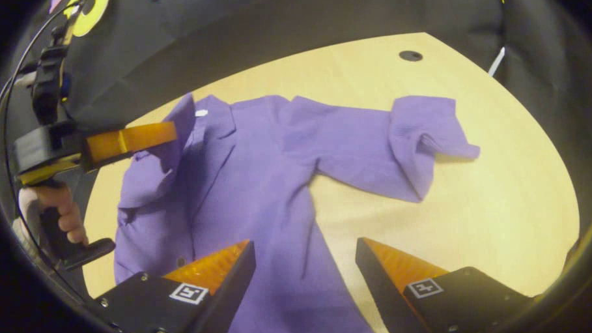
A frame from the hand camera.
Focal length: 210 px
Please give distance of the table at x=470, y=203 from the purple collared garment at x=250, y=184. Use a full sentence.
The real-world distance between the table at x=470, y=203 and the purple collared garment at x=250, y=184 is approximately 28.6 centimetres.
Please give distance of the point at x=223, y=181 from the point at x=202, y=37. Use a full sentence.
The real-world distance between the point at x=223, y=181 and the point at x=202, y=37 is approximately 43.5 centimetres.
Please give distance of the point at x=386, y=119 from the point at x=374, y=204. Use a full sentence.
The real-world distance between the point at x=386, y=119 and the point at x=374, y=204 is approximately 14.3 centimetres.
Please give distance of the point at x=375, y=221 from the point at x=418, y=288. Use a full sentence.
The real-world distance between the point at x=375, y=221 and the point at x=418, y=288 is approximately 14.9 centimetres.
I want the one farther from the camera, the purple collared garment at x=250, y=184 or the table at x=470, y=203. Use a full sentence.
Of the purple collared garment at x=250, y=184 and the table at x=470, y=203, the more distant from the viewpoint is the purple collared garment.
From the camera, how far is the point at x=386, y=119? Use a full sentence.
The range from the camera to the point at x=386, y=119 is 27.6 centimetres.
